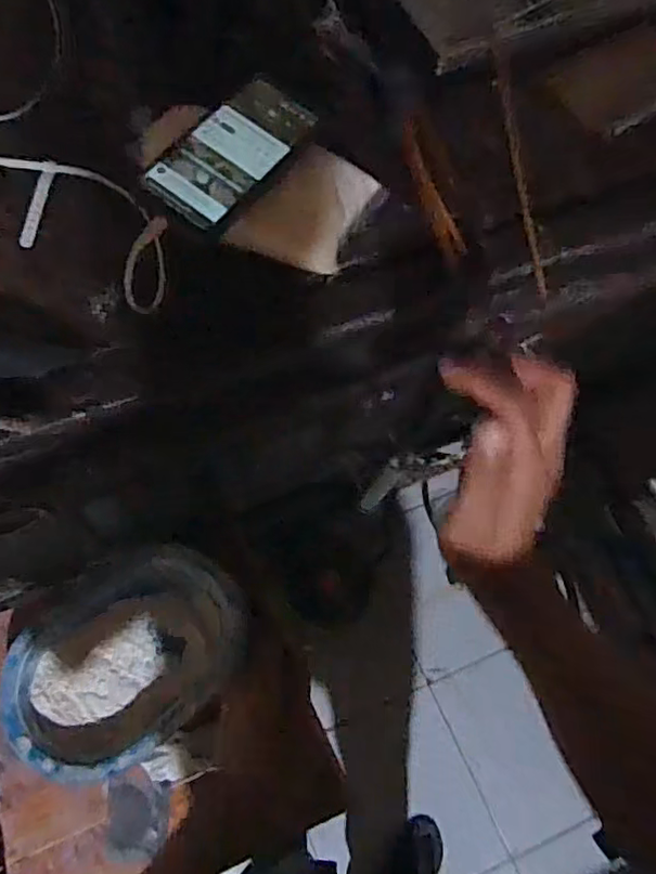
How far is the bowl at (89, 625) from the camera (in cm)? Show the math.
Edges: (215, 562), (20, 758)
Real size parallel to the image plane ≈ 38.7 cm
Size in the image = sqrt((215 - 20)^2 + (758 - 562)^2) = 276 px
Focal length ≈ 640 px
Depth = focal length * real size / size in the image = 640 * 38.7 / 276 = 89.7 cm
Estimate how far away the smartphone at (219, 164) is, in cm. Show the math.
Edges: (173, 209), (294, 101)
Real size parallel to the image plane ≈ 12.6 cm
Size in the image = sqrt((294 - 173)^2 + (209 - 101)^2) = 162 px
Depth = focal length * real size / size in the image = 640 * 12.6 / 162 = 49.8 cm
